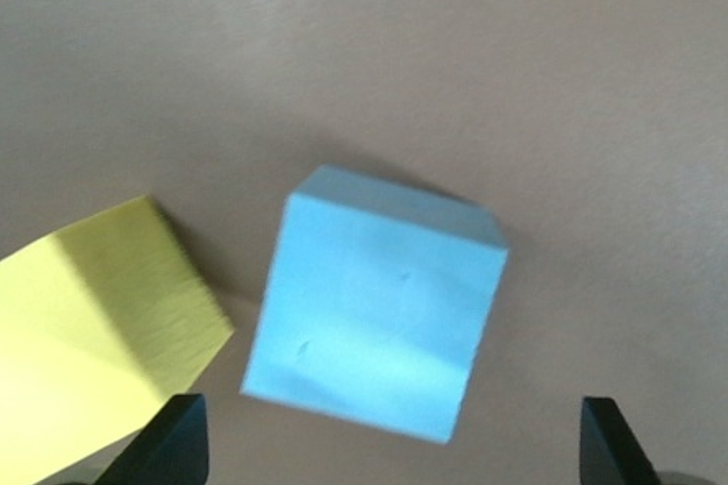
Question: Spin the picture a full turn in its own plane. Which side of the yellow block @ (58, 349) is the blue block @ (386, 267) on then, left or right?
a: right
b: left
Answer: a

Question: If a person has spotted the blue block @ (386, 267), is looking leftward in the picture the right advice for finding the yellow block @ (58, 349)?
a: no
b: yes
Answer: b

